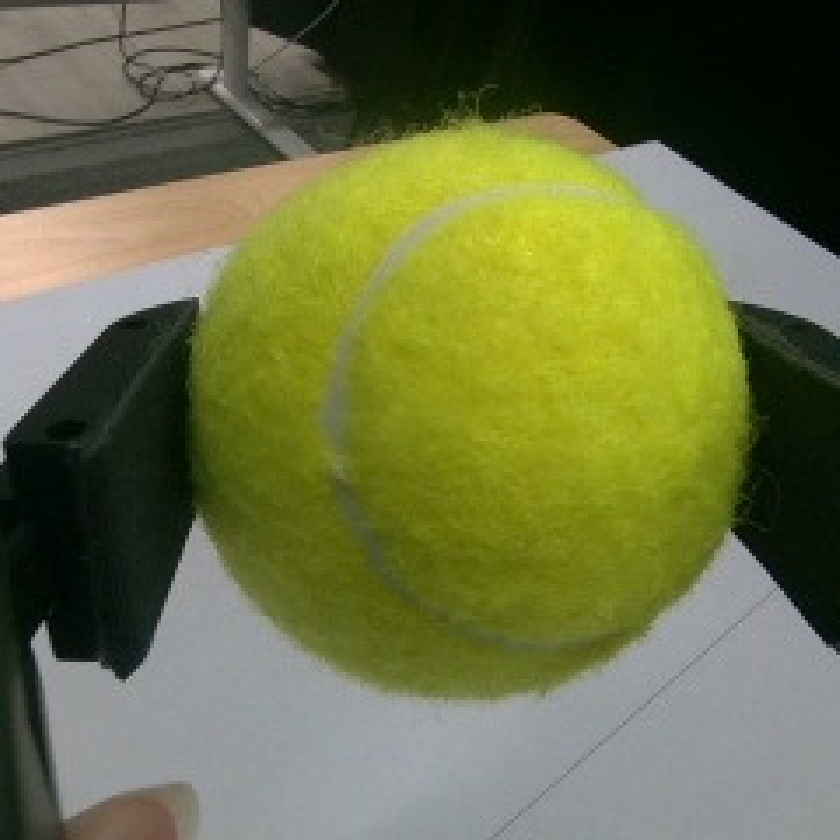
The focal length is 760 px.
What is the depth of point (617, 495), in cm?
8.2
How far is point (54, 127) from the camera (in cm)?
177.9
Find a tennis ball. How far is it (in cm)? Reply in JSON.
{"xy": [470, 428], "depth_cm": 7.9}
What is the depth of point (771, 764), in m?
0.26
